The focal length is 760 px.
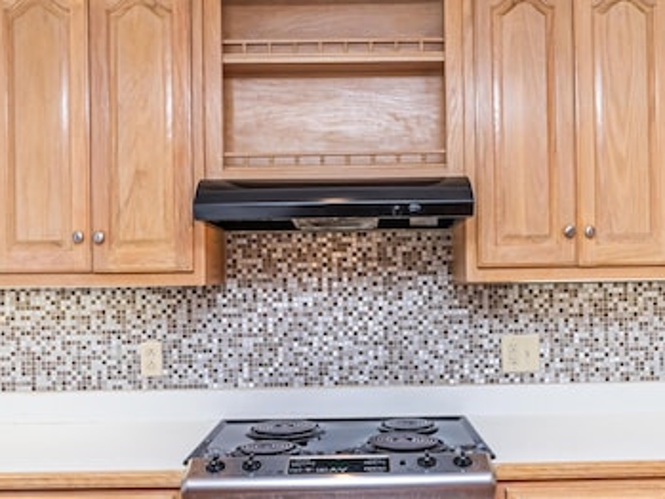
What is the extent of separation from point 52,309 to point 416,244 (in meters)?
1.16

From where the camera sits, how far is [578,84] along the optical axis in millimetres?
2122

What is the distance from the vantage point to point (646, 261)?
6.85ft

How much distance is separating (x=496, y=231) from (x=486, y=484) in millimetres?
723

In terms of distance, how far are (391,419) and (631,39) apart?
128 cm

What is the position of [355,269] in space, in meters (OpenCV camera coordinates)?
(0.07, 0.06, 2.39)

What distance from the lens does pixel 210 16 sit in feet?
7.12

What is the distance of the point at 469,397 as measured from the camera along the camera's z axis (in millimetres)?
2335

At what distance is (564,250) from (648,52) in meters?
0.60

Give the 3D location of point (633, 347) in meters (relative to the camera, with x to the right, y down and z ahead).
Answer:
(0.95, 0.31, 2.36)

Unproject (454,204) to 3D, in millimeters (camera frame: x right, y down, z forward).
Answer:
(315, -114, 1958)

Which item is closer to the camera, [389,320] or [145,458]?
[145,458]

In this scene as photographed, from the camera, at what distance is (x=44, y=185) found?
211 centimetres

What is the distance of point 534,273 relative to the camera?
6.92ft

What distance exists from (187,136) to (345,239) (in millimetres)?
587

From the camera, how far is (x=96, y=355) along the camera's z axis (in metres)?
2.37

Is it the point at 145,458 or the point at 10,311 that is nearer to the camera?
the point at 145,458

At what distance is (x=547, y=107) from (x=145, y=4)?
45.2 inches

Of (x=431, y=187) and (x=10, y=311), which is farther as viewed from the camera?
(x=10, y=311)

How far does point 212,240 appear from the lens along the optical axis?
2202 mm

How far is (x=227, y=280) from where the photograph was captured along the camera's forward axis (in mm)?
2395
